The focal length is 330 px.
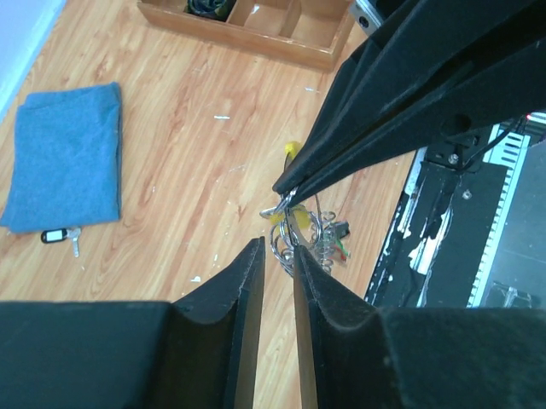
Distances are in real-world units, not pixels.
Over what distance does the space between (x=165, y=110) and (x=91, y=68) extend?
182mm

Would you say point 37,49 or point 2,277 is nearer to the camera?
point 2,277

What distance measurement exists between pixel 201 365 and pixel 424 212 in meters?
0.445

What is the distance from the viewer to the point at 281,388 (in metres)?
0.433

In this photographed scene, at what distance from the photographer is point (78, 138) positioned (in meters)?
0.550

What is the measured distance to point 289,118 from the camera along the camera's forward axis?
0.510m

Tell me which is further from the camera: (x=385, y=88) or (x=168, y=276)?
(x=168, y=276)

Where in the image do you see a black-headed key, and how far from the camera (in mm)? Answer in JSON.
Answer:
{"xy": [58, 236], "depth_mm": 535}

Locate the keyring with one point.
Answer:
(309, 240)

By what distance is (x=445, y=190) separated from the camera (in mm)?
447

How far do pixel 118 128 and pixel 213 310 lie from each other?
1.823 feet

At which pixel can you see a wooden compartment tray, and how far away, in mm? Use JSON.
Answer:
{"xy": [247, 43], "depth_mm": 526}

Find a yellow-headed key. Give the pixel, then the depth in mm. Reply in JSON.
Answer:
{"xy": [286, 218], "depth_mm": 165}

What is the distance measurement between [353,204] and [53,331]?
0.452 m

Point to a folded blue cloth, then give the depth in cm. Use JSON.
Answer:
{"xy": [66, 158], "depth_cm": 54.9}

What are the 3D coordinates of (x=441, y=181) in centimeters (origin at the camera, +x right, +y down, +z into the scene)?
(22.2, -3.6, 45.1)

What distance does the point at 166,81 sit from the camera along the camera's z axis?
1.850 feet

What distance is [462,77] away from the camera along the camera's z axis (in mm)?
105

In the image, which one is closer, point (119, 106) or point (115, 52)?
point (119, 106)

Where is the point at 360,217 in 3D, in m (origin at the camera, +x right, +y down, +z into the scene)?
(0.113, 0.014, 0.461)

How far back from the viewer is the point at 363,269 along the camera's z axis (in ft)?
1.464

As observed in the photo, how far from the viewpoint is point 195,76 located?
1.824 feet
